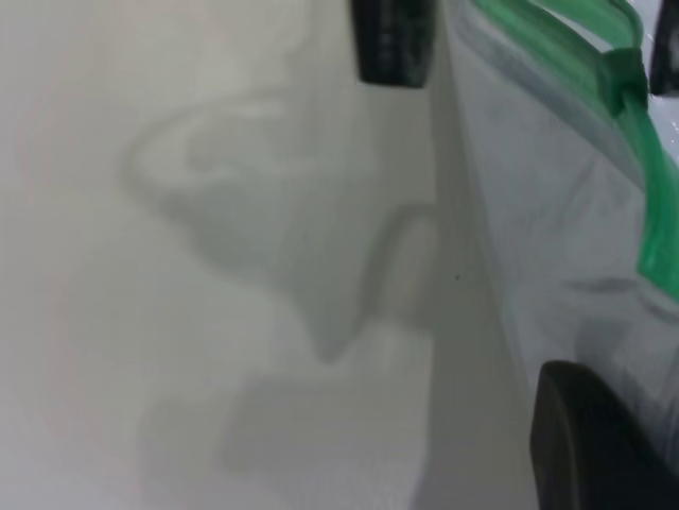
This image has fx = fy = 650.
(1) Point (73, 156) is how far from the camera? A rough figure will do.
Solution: 211 millimeters
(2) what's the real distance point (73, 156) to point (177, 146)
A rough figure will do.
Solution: 33 millimeters
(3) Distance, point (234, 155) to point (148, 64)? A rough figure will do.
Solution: 51 millimeters
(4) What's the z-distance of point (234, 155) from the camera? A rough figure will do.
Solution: 211 millimeters
